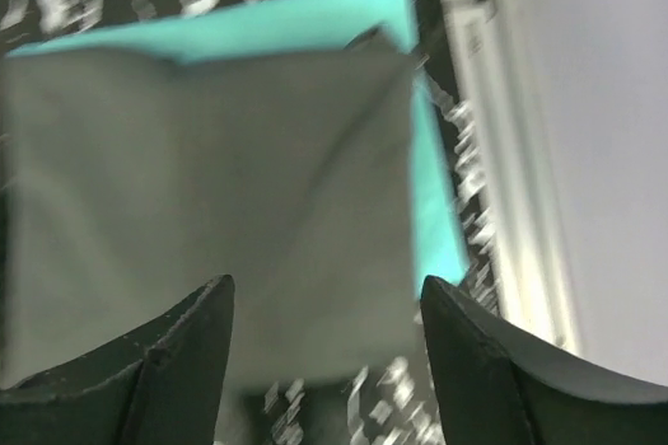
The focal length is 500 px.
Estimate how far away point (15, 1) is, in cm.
29.8
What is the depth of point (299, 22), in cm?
30.0
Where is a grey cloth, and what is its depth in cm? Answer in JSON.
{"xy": [164, 176], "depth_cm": 26.5}
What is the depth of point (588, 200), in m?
0.318
